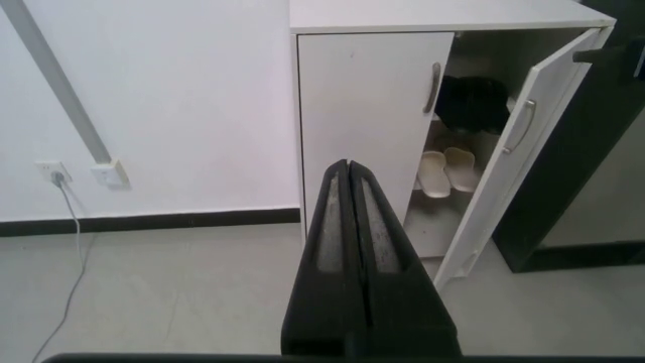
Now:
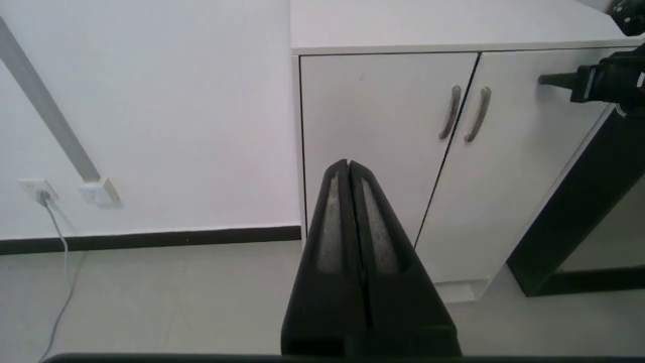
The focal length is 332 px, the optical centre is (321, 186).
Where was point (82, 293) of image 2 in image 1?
[93, 271]
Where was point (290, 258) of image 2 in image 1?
[291, 240]
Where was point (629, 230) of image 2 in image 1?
[604, 205]
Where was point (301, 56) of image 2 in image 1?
[299, 35]
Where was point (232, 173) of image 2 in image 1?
[235, 156]
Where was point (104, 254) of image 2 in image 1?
[113, 235]
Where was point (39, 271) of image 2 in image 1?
[53, 251]
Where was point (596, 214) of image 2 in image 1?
[572, 189]
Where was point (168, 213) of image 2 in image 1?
[175, 195]
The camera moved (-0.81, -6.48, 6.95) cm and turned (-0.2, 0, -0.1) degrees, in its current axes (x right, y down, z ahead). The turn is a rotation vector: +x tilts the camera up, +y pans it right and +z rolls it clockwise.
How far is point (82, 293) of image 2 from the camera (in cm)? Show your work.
Match in image 1: (93, 271)
Lens distortion: small
Corrected for the turn = (93, 271) rotated by (0.2, 0, 0.1) degrees = (93, 269)
Shift in y = 269 - 293 = -24 px
Pixels from centre = 269 - 186 = 83 px
Depth = (focal length * move down - pixels from centre * move ahead) / shift = (332 * (-6.48) - 83 * 6.95) / (-24) = (-2151.36 - 576.85) / (-24) = -2728.21 / (-24) = 113.7 cm
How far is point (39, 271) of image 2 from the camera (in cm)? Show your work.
Match in image 1: (53, 251)
Lens distortion: small
Corrected for the turn = (53, 251) rotated by (0.2, 0, 0.1) degrees = (53, 249)
Shift in y = 249 - 271 = -22 px
Pixels from centre = 249 - 186 = 63 px
Depth = (focal length * move down - pixels from centre * move ahead) / shift = (332 * (-6.48) - 63 * 6.95) / (-22) = (-2151.36 - 437.85) / (-22) = -2589.21 / (-22) = 117.7 cm
